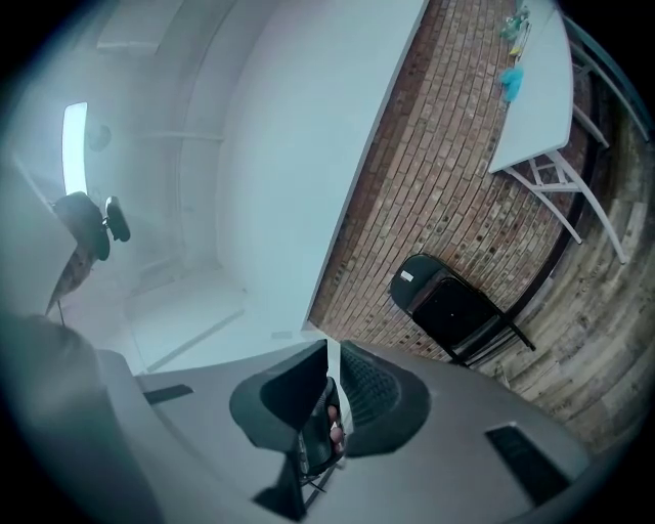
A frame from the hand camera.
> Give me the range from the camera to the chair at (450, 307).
Around 0.744 meters
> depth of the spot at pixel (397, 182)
Around 0.798 meters
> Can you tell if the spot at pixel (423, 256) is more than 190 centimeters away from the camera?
No
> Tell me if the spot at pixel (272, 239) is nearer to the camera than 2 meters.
Yes
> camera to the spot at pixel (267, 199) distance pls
Around 1.138 meters
